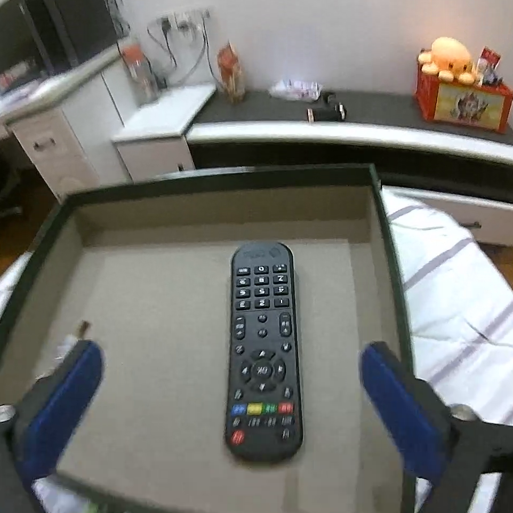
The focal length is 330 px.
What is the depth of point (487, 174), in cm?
78.9
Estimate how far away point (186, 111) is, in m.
1.12
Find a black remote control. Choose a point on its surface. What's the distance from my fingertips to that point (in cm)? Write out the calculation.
Where the fingertips would meet: at (232, 345), depth ≈ 12.9 cm
Black remote control: at (263, 393), depth ≈ 18.0 cm
Ahead = object depth - fingertip depth = 18.0 - 12.9 = 5.1 cm
Right of the fingertips ≈ 1.9 cm
Down from the fingertips ≈ 4.4 cm
Straight-line distance = sqrt(ahead^2 + right^2 + down^2) = sqrt(5.1^2 + 1.9^2 + 4.4^2) = 7.0 cm
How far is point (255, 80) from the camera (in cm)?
117.7
